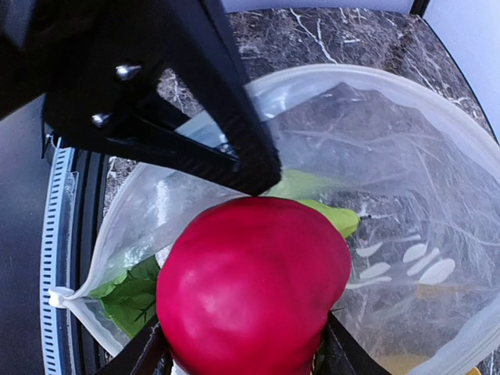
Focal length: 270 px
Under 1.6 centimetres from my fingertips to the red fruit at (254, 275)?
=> No
